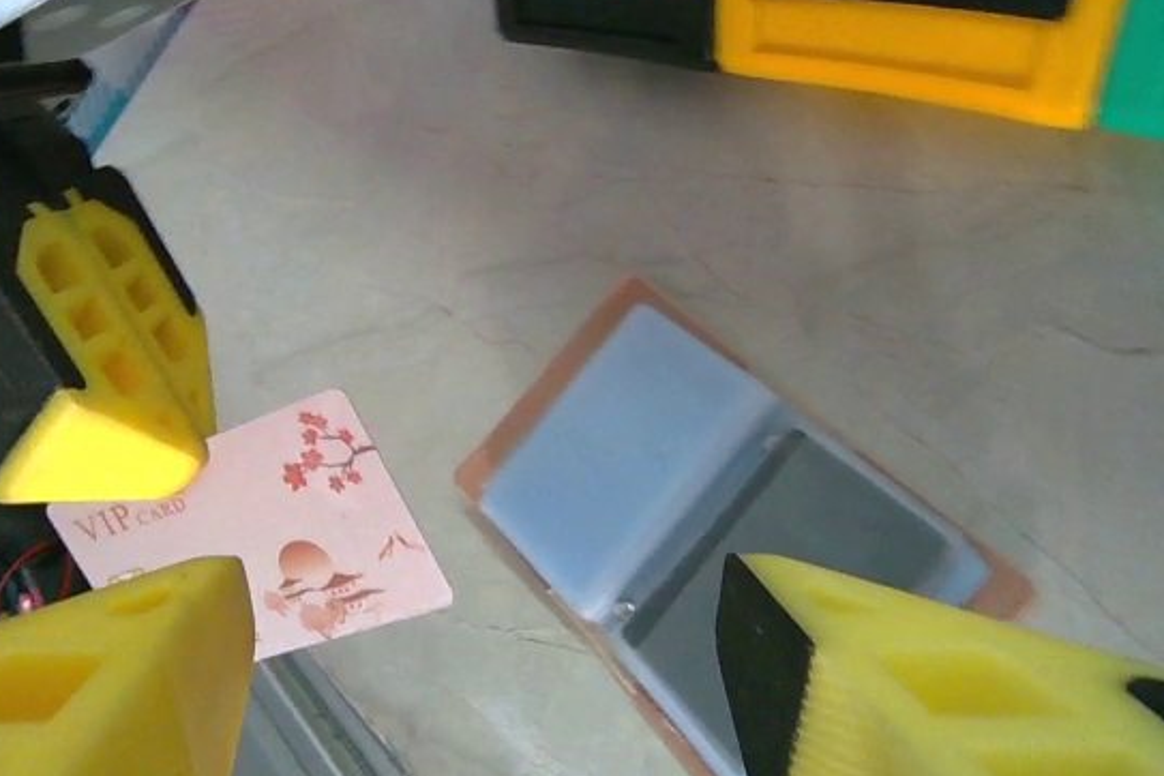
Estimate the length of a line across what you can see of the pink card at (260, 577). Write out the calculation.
Physical size ≈ 4.8 cm
Endpoints: (208, 457), (292, 649)
Size in the image = sqrt((292 - 208)^2 + (649 - 457)^2) = 210 px
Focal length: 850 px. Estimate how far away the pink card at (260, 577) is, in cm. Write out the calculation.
Distance = focal length * physical size / size in the image = 850 * 4.8 / 210 = 19.4 cm
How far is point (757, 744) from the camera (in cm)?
8.2
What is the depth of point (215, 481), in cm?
18.3
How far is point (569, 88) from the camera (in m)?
0.397
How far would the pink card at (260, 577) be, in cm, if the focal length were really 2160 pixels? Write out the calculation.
Distance = focal length * physical size / size in the image = 2160 * 4.8 / 210 = 49.4 cm
